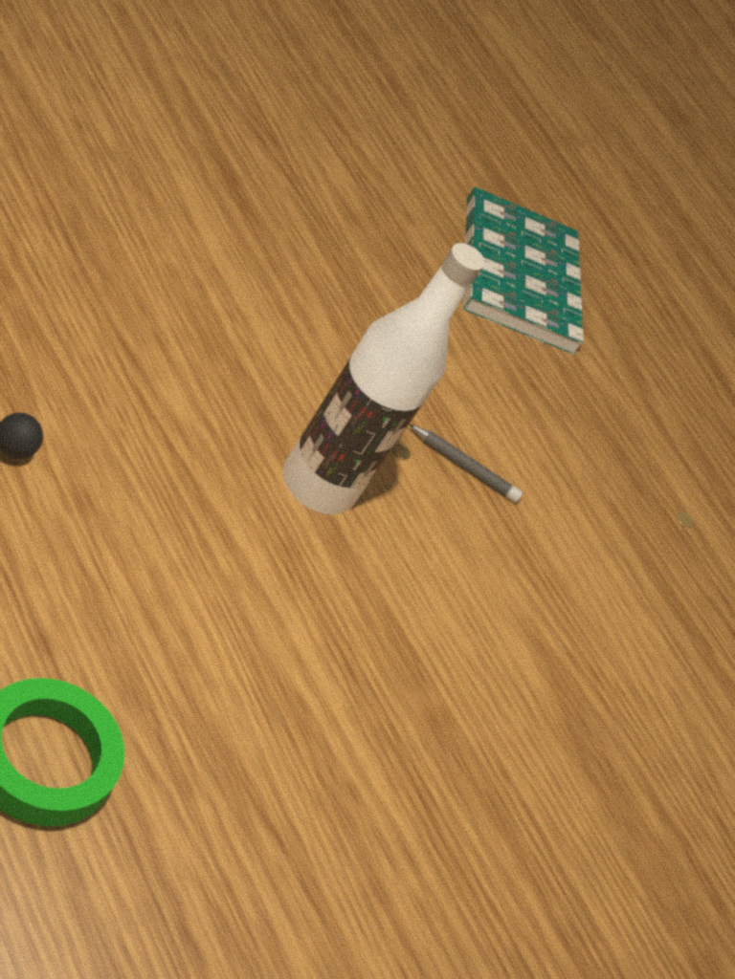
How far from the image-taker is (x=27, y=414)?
4.637 feet

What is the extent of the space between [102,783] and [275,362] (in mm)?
546

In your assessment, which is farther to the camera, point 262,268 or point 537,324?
point 537,324

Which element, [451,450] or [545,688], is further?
[451,450]

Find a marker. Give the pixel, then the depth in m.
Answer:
(468,464), 1.661 m

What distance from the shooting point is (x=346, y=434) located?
4.837 feet

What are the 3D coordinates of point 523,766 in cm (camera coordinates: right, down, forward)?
(13.6, 24.1, 145.8)

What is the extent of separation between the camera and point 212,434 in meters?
1.548

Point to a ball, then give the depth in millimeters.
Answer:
(20, 435), 1398 millimeters

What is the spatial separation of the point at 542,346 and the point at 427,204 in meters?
0.226

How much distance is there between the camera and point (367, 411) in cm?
145.1

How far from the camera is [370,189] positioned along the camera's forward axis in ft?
6.249

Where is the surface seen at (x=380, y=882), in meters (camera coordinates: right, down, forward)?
(0.010, 0.310, 1.316)

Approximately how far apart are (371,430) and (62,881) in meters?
0.480

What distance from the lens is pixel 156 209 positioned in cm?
171.7

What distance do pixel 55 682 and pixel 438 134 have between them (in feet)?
3.332

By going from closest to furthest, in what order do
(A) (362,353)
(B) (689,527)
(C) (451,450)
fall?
(A) (362,353), (C) (451,450), (B) (689,527)

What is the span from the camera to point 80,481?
1442mm

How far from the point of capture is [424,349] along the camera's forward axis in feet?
4.625
